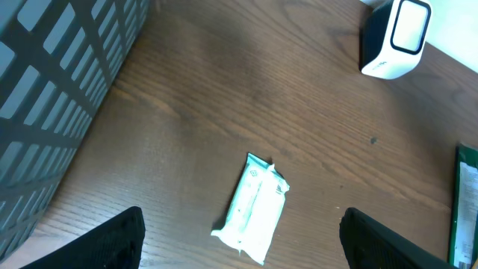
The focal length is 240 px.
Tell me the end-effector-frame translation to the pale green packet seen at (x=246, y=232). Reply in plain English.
Measured from the fingertips in the gripper frame, the pale green packet seen at (x=246, y=232) lies 0.9 centimetres right, 18.8 centimetres down and 16.3 centimetres forward.
